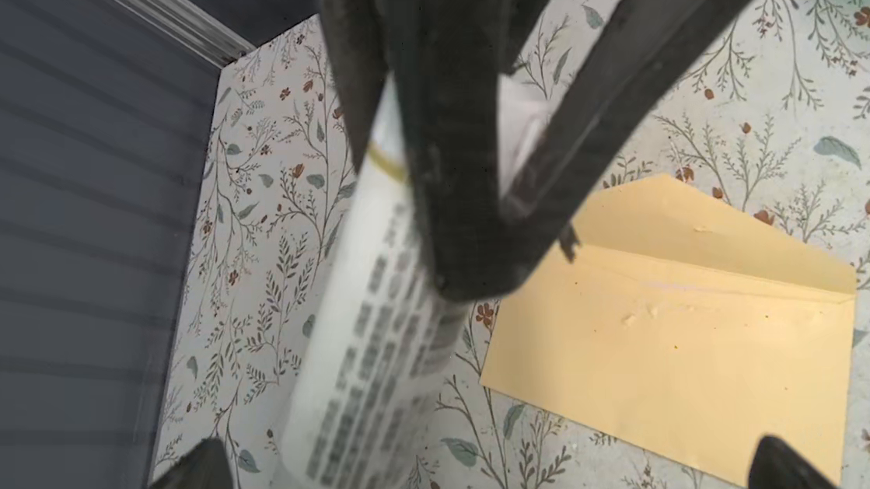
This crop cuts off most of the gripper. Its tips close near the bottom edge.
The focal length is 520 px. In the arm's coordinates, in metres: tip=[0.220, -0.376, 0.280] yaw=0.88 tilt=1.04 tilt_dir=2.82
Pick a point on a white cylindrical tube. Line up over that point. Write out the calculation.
White cylindrical tube: at (364, 373)
Spot straight below the gripper: (727, 457)
Offset right in the image ~ -0.007 m
Offset up in the image ~ 0.013 m
Image right, in the arm's axes = (cos(yaw), sin(yaw)) = (cos(0.88), sin(0.88)) = (0.637, 0.771)
Image up, in the arm's axes = (-sin(yaw), cos(yaw)) = (-0.771, 0.637)
Move = offset right * image right + offset up * image up = -0.007 * (0.637, 0.771) + 0.013 * (-0.771, 0.637) = (-0.014, 0.003) m
Goal = tip + move = (0.220, -0.376) + (-0.014, 0.003) = (0.206, -0.373) m
Distance to move = sqrt((-0.014)**2 + 0.003**2) = 0.014 m
Lined up before the move (within 0.02 m)? 0.014 < 0.02, so yes
